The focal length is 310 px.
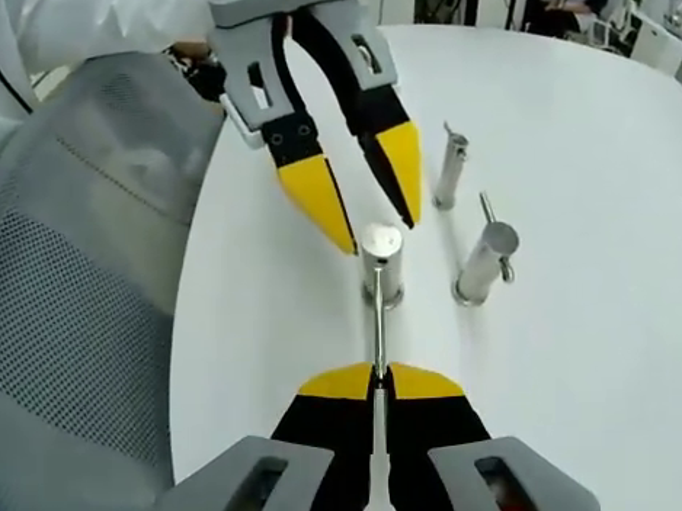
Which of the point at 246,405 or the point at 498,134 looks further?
the point at 498,134

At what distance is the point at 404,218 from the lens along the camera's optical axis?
0.145 metres

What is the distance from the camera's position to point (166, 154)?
277 millimetres

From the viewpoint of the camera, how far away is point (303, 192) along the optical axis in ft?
0.416

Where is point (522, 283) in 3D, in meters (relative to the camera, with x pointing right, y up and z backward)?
(0.124, -0.022, -0.186)

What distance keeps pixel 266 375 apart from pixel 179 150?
0.252m

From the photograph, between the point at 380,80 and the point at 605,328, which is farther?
the point at 605,328

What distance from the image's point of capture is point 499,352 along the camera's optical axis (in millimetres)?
167

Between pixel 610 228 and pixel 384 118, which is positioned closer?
pixel 384 118

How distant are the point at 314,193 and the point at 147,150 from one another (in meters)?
0.243

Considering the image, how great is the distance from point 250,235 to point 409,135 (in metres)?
0.147

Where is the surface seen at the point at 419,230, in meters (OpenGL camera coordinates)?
(0.057, 0.018, -0.218)

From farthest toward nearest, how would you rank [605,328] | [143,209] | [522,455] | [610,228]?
[143,209], [610,228], [605,328], [522,455]

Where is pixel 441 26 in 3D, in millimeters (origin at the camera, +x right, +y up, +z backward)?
(179, 422, -434)

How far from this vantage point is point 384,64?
13.0 cm

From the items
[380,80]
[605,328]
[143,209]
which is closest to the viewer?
[380,80]

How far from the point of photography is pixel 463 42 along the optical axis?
0.390 m

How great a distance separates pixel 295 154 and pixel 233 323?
0.127 m

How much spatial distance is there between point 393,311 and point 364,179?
115mm

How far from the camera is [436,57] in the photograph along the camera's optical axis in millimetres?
361

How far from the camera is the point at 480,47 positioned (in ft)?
1.248

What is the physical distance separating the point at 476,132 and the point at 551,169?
8.4cm

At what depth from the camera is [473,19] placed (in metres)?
0.605
